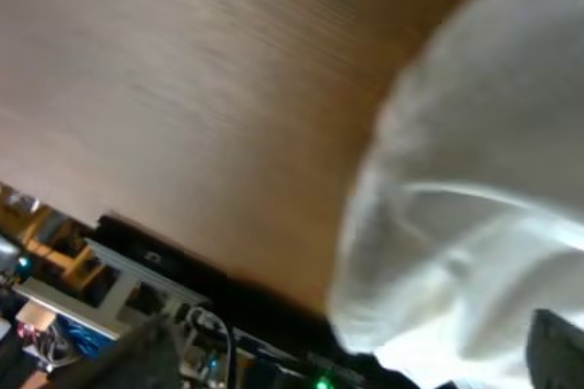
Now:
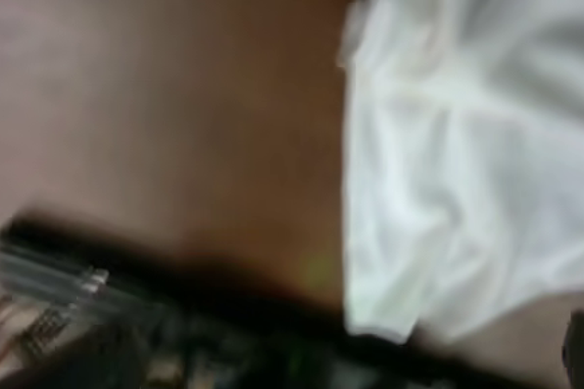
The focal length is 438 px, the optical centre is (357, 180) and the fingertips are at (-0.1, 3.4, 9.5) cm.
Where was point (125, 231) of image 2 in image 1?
[178, 244]
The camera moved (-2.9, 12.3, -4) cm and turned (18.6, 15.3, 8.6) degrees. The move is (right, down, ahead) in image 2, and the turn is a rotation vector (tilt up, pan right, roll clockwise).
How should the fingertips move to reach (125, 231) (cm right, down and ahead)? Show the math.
Same point in image 1: (178, 244)
Lens distortion: small
Without the rotation = (178, 244) rotated by (-18.6, -15.3, -8.6) degrees = (11, 477)
Disparity in y = 477 − 231 = 246 px
Pixels from centre = 477 − 180 = 297 px
Depth = (focal length × move down − pixels from centre × move ahead) / disparity = (438 × 12.3 − 297 × (-4)) / 246 = (5387.4 − (-1188)) / 246 = 6575.4 / 246 = 26.7 cm
Right of the camera ≈ -14.3 cm
Down from the camera ≈ 3.1 cm
Offset = (right, down, depth) − fingertips = (-14.3, 3.1, 26.7) − (-0.1, 3.4, 9.5) = (-14.2, -0.3, 17.2) cm
Between the fingers? no
